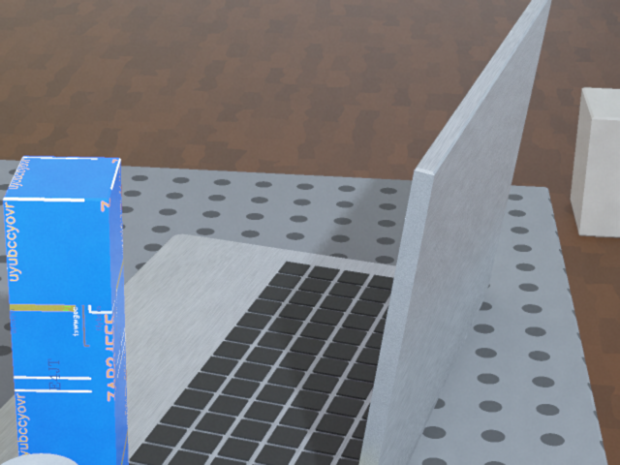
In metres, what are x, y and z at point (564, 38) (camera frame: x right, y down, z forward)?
(0.778, -0.594, 4.485)

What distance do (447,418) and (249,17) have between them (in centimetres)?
391.6

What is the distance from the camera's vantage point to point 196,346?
813mm

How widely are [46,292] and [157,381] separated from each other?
0.22 meters

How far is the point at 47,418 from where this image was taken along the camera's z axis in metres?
0.59

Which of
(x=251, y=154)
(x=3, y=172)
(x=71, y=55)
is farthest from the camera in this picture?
(x=71, y=55)

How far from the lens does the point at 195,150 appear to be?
137.50 inches

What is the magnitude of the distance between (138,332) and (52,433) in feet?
0.78

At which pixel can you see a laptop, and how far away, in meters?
[317, 321], 0.843 meters

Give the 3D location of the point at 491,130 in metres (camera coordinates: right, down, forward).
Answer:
(0.087, -0.049, 0.704)

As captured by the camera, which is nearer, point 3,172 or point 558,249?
point 558,249

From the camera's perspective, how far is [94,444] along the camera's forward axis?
23.36 inches

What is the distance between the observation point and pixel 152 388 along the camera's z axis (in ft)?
2.52

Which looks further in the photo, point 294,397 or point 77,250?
point 294,397

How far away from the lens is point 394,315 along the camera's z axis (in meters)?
0.58

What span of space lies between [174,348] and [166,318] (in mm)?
37

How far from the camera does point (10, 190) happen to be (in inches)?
21.90

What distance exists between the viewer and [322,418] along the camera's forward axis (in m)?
0.74
